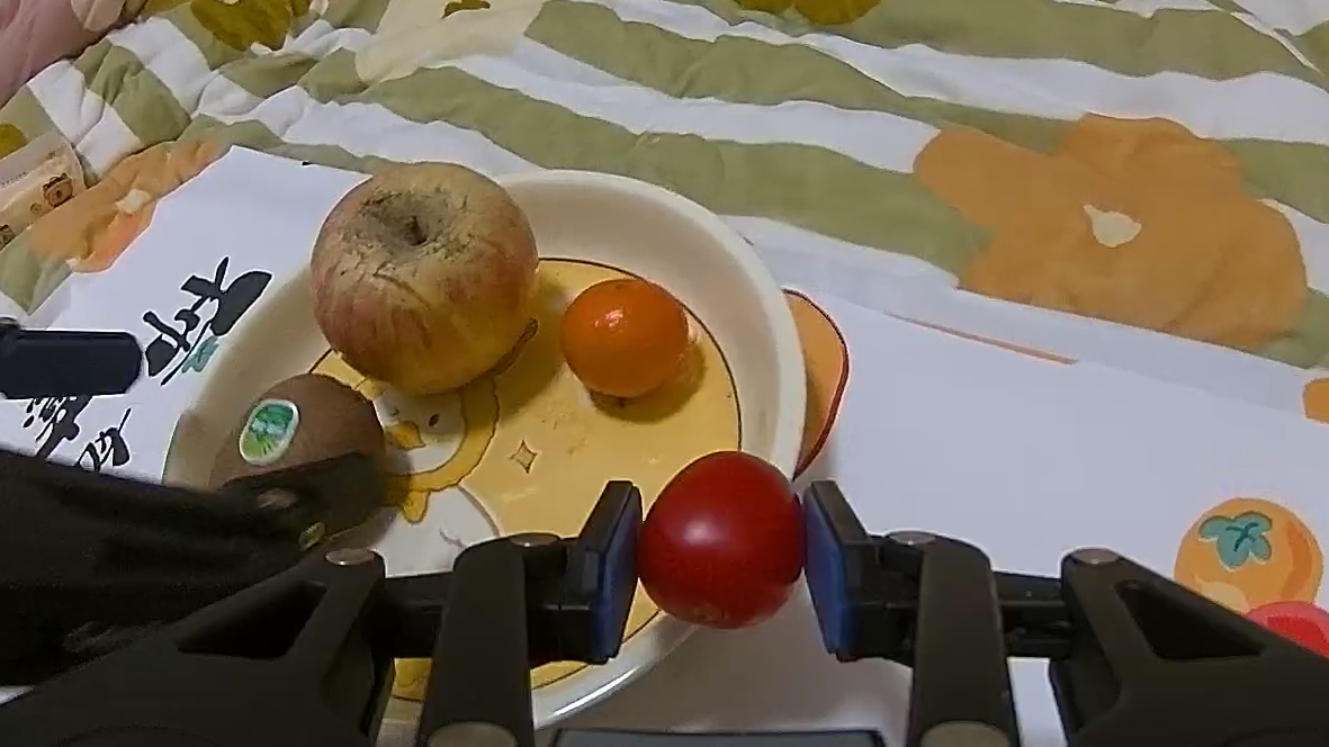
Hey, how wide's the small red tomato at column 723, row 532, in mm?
25 millimetres

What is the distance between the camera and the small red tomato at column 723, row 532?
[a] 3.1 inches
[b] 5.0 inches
b

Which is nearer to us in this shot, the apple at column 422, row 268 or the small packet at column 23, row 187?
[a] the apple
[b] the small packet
a

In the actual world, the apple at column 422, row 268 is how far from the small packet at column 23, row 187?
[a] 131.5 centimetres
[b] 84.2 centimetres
b

